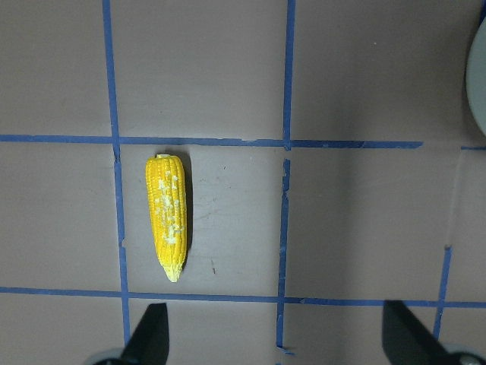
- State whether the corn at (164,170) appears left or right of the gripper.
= left
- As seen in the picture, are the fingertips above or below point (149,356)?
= above
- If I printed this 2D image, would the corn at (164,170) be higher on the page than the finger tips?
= yes
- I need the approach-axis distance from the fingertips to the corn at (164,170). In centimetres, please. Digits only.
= 29.4
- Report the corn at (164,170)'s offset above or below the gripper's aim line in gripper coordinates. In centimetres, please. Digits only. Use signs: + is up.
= 4.1
